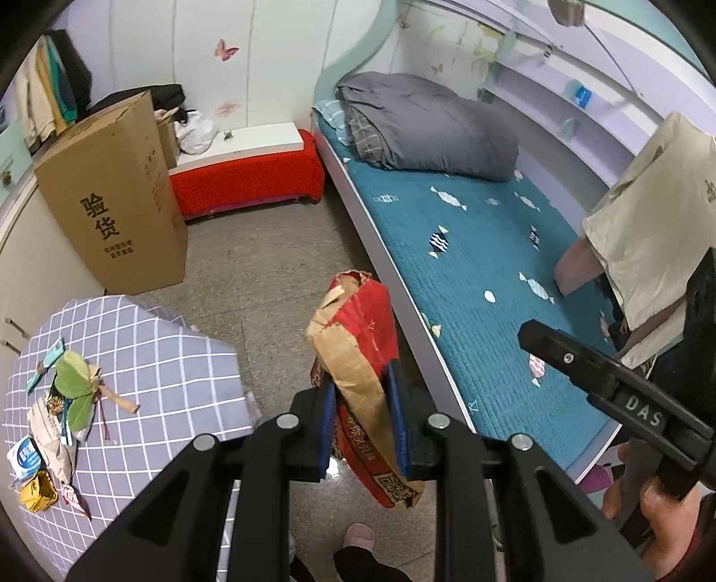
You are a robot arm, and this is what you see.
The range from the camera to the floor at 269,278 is 118 centimetres.
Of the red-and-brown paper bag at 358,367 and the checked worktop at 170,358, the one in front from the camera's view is the red-and-brown paper bag.
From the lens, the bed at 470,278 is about 80 centimetres away.
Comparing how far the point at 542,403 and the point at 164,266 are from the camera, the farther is the point at 164,266.
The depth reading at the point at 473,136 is 98 centimetres.
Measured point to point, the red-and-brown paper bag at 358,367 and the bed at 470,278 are 79 centimetres apart.
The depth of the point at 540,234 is 104 centimetres.
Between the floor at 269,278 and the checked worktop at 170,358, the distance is 93 centimetres.
